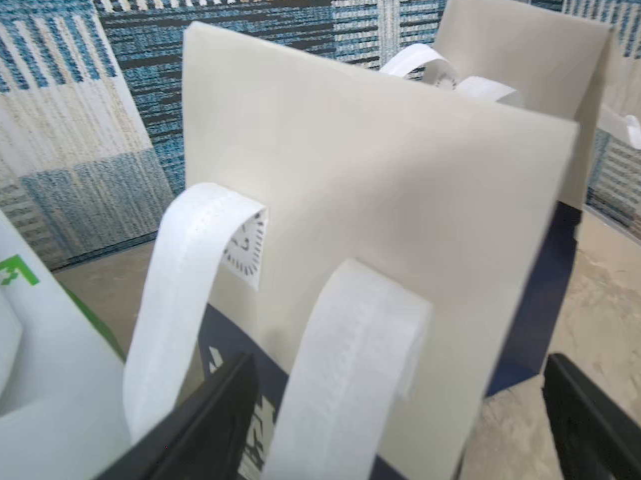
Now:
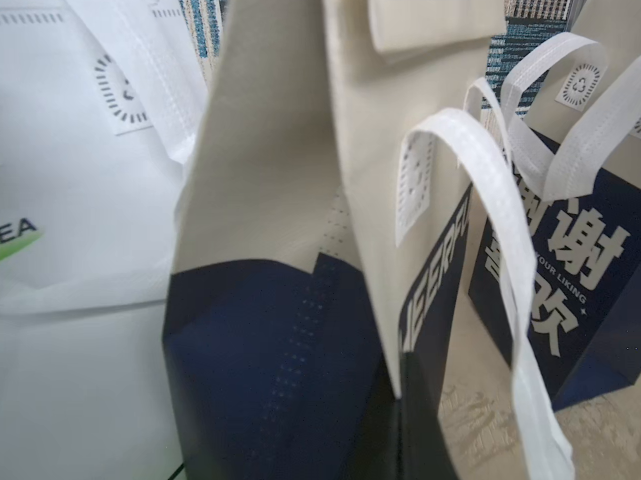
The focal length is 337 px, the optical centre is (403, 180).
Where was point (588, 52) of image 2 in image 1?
[442, 64]
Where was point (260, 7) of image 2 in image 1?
moved
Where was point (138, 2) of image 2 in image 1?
out of view
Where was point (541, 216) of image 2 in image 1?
hidden
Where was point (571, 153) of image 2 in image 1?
hidden
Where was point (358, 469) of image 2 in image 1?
on the gripper
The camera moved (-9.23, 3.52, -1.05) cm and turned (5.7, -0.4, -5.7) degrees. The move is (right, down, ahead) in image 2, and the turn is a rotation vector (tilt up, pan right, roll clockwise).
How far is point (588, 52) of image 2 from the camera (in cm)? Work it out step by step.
In image 1: (442, 64)
Lens distortion: small, but non-square pixels can throw off triangulation
Depth by eye ≈ 22.6 cm
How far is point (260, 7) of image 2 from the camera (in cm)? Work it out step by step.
In image 1: it moved, so can't triangulate
Depth by eye ≈ 6.0 cm
